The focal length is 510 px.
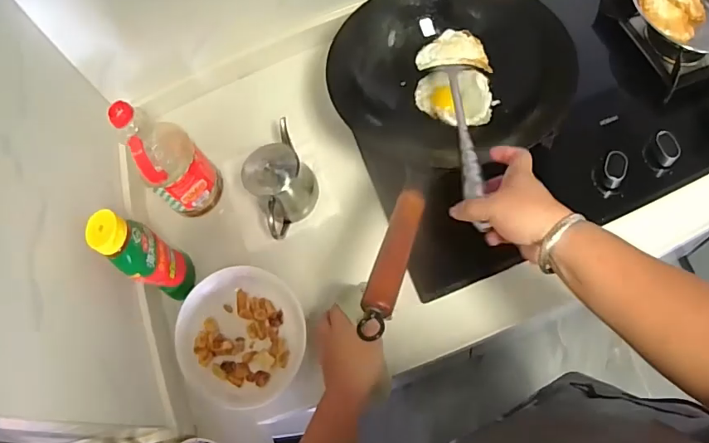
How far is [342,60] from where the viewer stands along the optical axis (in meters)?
0.68

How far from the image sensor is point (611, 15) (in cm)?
78.7

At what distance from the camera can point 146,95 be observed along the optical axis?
897 millimetres

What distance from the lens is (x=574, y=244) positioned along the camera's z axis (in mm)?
390

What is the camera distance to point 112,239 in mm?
595

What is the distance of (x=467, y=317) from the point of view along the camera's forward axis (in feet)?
2.25

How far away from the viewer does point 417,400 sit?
1.37 meters

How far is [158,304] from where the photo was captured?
80.3 cm
